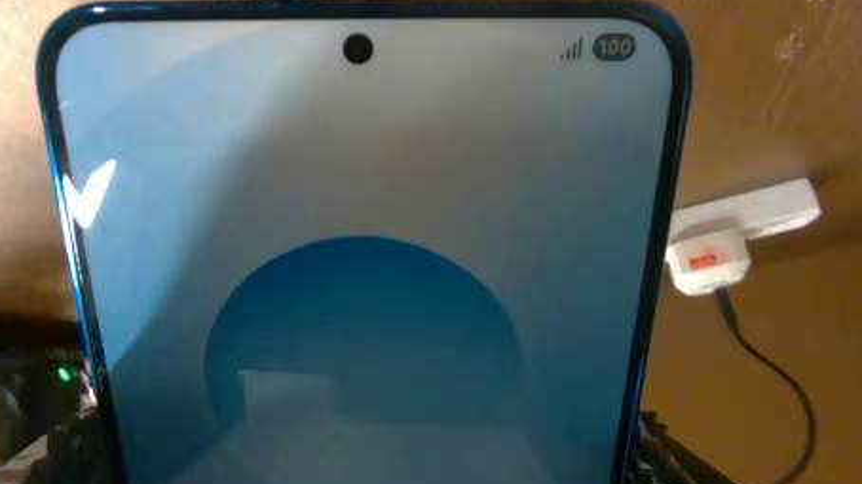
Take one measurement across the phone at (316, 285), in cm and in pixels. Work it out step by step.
Actual span ≈ 7.6 cm
Opposite edges: (76, 285), (657, 285)
Apparent span = 657 − 76 = 581 px
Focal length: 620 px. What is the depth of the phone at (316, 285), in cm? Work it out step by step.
Depth = focal length × actual span ÷ apparent span = 620 × 7.6 ÷ 581 = 8.1 cm
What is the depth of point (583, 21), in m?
0.069
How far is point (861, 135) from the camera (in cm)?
36.2
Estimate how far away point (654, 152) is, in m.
0.073
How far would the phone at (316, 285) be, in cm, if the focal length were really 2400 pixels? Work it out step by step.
Depth = focal length × actual span ÷ apparent span = 2400 × 7.6 ÷ 581 = 31.4 cm
